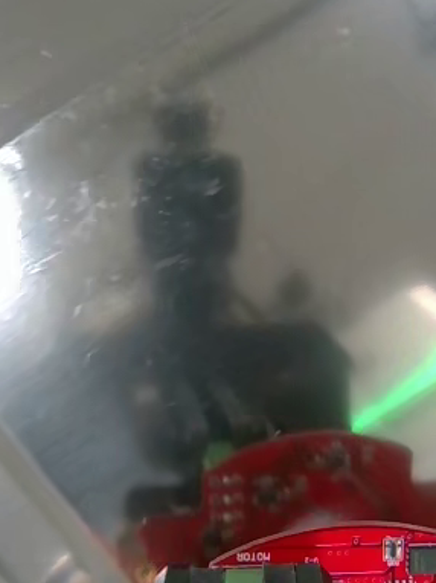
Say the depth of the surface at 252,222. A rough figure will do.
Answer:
approx. 12 centimeters
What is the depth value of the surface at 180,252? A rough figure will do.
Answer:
approx. 12 centimeters
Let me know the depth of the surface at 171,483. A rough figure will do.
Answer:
approx. 12 centimeters
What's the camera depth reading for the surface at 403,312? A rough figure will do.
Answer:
approx. 12 centimeters
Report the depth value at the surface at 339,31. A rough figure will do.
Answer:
approx. 11 centimeters
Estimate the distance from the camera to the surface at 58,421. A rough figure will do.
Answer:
approx. 12 centimeters
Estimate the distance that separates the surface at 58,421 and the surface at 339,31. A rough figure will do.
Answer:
approx. 9 centimeters
